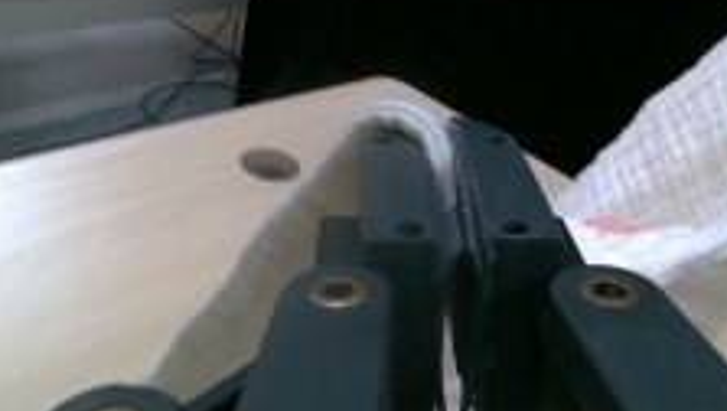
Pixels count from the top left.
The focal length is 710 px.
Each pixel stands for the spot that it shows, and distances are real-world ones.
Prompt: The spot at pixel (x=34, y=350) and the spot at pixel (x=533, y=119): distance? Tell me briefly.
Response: It comes to 1.23 m.

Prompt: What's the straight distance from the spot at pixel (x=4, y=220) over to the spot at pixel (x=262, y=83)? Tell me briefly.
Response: Roughly 1.33 m.

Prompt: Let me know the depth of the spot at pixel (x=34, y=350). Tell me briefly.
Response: I'd estimate 0.37 m.

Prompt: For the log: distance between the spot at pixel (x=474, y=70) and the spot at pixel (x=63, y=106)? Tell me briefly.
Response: The distance is about 1.06 m.

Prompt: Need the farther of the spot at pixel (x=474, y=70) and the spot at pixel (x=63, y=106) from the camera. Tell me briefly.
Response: Probably the spot at pixel (x=63, y=106).

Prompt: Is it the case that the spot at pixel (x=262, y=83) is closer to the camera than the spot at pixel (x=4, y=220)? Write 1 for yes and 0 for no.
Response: 0

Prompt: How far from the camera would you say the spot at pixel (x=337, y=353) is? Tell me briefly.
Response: It's about 0.06 m away.

